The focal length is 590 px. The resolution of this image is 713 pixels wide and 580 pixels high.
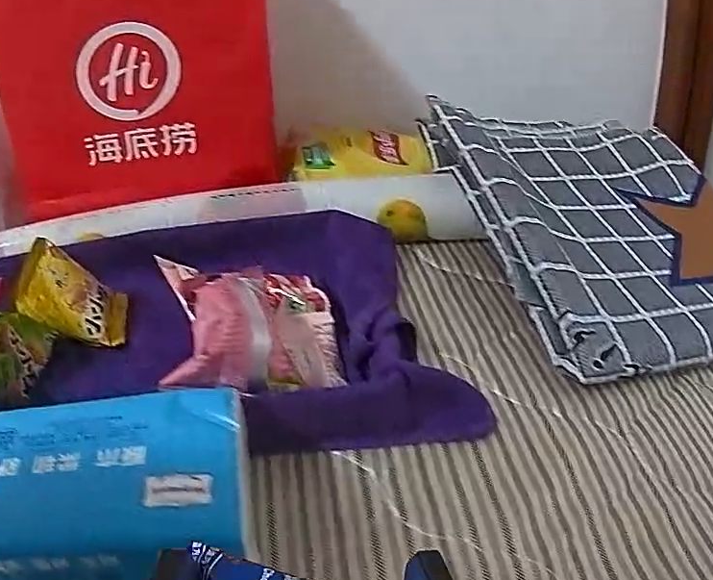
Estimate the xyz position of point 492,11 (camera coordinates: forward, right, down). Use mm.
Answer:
(571, 147, -302)

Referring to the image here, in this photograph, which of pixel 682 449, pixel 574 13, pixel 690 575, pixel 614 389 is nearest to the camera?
pixel 690 575

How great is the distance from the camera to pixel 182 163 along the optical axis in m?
0.479

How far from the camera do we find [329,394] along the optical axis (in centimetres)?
28.7

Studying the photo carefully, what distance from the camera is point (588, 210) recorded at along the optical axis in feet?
1.548

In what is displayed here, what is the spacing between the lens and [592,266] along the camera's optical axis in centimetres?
40.8

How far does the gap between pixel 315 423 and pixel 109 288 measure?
0.230 meters

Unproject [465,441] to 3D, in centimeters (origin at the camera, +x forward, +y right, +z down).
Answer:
(31.1, 6.0, 8.1)

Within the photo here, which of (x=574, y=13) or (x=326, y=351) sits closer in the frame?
(x=326, y=351)

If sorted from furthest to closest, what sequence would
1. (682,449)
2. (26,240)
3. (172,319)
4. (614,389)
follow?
(26,240) → (172,319) → (614,389) → (682,449)

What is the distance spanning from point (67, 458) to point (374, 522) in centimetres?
14.4

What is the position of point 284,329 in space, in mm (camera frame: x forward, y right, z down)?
(346, -42, 23)

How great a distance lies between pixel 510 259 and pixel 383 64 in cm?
27.9

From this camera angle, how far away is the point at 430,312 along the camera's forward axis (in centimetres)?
41.9

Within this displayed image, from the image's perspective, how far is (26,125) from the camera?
43.5 centimetres

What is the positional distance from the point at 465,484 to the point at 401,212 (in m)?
0.250

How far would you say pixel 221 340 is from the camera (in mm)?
277

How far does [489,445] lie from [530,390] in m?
0.057

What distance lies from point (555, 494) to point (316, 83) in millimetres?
461

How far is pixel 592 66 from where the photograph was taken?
61.3cm

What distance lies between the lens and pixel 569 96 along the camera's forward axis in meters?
0.630

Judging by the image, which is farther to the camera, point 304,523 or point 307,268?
point 307,268

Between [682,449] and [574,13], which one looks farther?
[574,13]
